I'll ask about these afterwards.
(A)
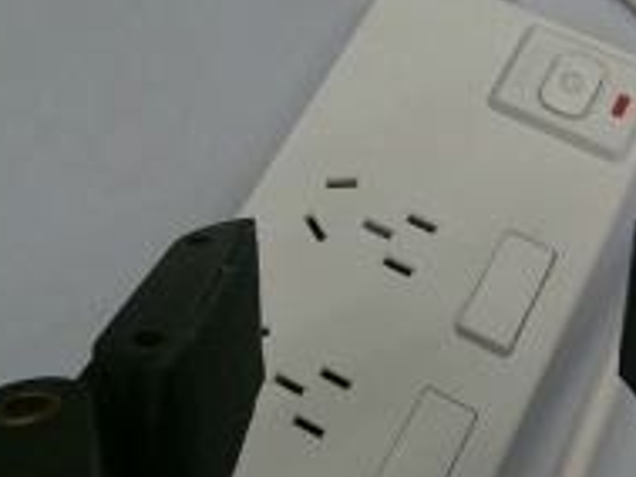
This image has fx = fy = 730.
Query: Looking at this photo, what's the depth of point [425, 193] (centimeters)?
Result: 18.4
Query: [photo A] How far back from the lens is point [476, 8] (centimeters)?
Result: 20.0
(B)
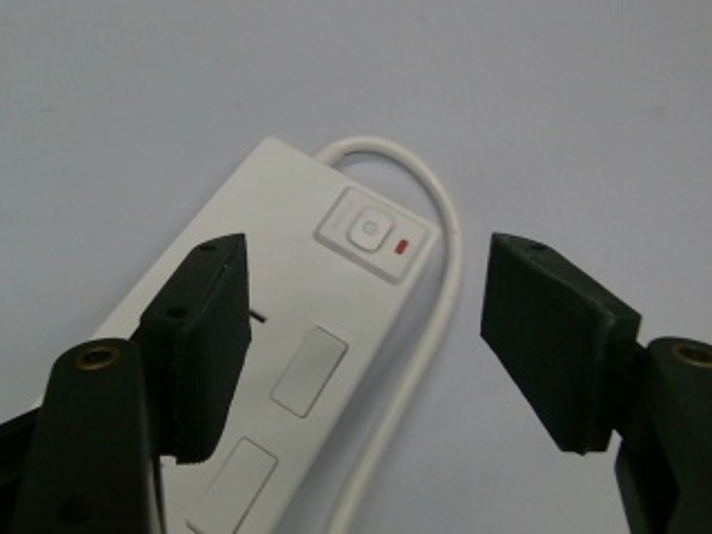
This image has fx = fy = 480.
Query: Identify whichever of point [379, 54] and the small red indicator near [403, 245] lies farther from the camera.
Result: point [379, 54]
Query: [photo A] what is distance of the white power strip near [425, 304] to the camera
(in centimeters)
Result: 17.4
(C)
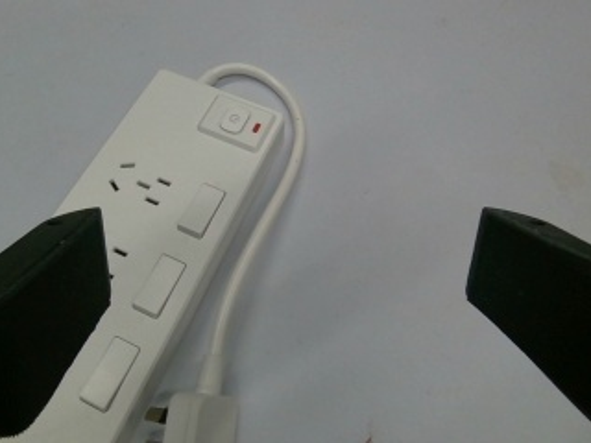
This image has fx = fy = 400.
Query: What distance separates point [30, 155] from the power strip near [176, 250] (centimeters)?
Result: 12.5
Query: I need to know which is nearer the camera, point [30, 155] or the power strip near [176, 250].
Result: power strip near [176, 250]
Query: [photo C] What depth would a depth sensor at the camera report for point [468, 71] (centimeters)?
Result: 29.6
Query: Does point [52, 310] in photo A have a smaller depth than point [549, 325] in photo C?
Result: No
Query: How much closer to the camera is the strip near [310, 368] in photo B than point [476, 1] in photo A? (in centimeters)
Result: 3.8
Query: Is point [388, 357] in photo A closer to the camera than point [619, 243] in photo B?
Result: Yes
